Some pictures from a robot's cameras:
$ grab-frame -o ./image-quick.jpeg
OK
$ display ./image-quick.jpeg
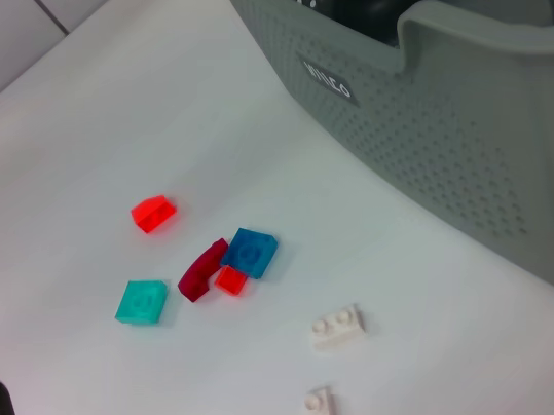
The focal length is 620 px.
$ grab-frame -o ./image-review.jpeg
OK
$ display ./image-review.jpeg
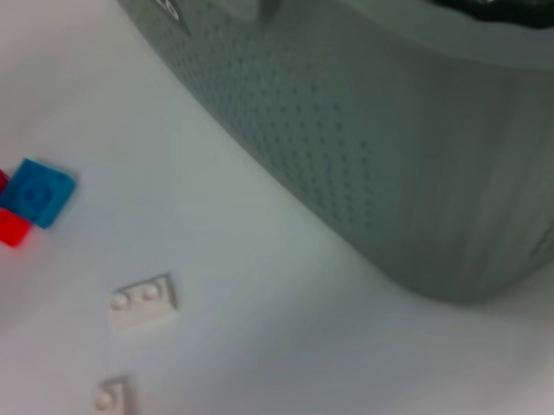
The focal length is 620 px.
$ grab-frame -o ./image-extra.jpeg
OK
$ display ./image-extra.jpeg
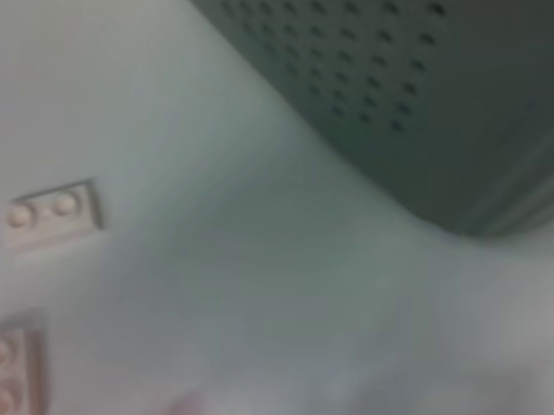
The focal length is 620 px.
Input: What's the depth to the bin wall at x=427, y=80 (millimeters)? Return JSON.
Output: {"result_mm": 141}
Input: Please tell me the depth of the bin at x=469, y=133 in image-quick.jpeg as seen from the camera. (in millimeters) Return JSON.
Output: {"result_mm": 261}
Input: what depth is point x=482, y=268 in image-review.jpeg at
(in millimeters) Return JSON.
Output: {"result_mm": 229}
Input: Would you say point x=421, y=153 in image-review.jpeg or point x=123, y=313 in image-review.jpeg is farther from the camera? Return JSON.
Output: {"result": "point x=123, y=313 in image-review.jpeg"}
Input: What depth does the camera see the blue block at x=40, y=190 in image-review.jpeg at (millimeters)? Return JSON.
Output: {"result_mm": 345}
